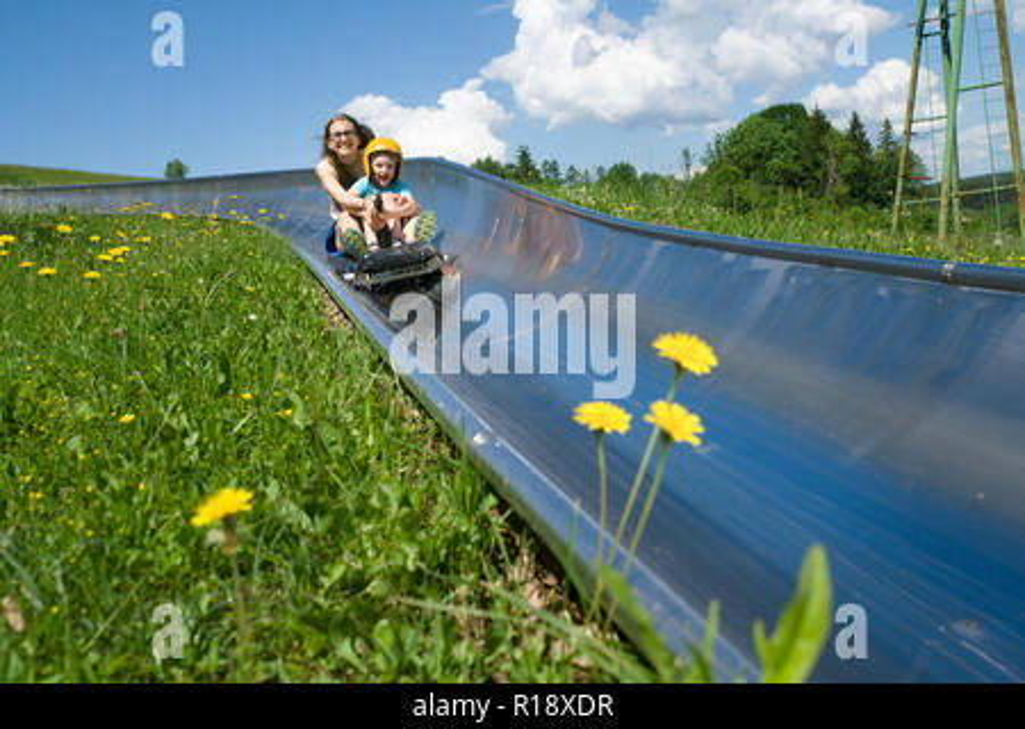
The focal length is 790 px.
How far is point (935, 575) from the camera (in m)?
0.604
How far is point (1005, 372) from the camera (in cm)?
65.4
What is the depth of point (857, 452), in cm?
68.4
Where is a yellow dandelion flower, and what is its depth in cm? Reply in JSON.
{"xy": [686, 351], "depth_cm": 47.8}
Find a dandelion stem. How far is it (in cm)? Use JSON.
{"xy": [641, 472], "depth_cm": 45.5}
